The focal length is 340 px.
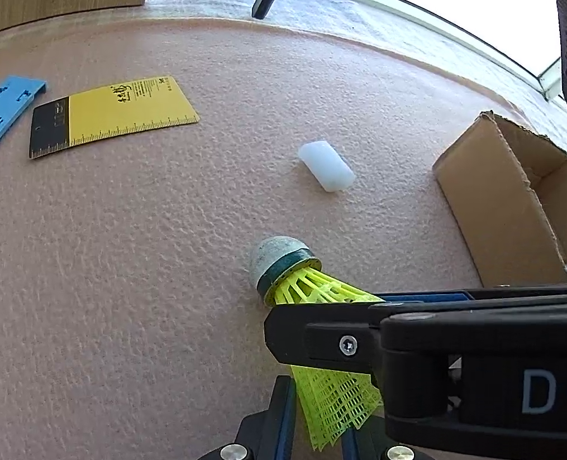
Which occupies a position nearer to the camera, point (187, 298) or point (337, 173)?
point (187, 298)

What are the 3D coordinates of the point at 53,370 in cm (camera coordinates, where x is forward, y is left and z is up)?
(11.4, 10.0, -5.4)

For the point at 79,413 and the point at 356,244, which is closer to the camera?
the point at 79,413

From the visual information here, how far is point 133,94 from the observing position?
0.205m

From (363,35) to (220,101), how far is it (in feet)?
0.883

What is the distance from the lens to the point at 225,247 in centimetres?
16.8

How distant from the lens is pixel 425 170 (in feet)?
0.843

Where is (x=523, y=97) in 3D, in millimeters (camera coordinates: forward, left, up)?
(569, -491, 311)

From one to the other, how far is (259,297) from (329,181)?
83mm

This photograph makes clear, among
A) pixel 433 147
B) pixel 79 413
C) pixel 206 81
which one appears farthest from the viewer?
pixel 433 147

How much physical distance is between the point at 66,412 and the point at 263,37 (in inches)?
12.69

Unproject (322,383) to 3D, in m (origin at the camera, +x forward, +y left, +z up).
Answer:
(0.103, -0.012, -0.049)

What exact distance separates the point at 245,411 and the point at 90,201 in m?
0.128

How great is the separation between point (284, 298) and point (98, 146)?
14.1 cm

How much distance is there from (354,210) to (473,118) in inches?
10.54

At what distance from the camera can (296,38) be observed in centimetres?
30.9

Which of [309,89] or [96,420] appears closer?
[96,420]

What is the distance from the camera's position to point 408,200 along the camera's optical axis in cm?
22.9

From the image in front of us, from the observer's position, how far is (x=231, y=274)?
162 mm

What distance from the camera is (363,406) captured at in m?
0.091

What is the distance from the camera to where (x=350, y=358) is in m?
0.079

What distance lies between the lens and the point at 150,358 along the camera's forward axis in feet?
0.429

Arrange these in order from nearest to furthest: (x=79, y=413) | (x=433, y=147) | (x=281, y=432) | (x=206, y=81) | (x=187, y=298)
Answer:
(x=281, y=432), (x=79, y=413), (x=187, y=298), (x=206, y=81), (x=433, y=147)
